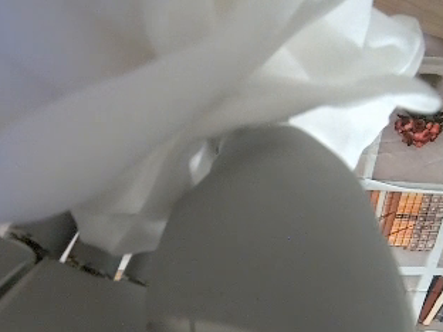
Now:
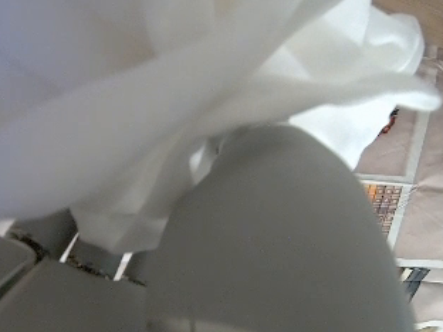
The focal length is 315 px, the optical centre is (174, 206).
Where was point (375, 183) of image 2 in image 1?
[422, 192]
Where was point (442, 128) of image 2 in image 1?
out of view
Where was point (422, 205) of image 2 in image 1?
out of view
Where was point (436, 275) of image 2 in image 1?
out of view
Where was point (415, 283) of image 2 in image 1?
out of view
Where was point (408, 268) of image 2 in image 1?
out of view
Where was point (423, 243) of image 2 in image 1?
out of view
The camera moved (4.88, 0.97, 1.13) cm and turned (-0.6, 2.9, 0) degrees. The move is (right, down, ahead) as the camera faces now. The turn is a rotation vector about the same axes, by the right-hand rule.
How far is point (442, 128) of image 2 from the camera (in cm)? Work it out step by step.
Match in image 1: out of view, so can't triangulate
Estimated depth ≈ 59.3 cm
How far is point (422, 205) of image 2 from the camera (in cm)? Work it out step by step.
Match in image 1: out of view, so can't triangulate
Estimated depth ≈ 62.3 cm
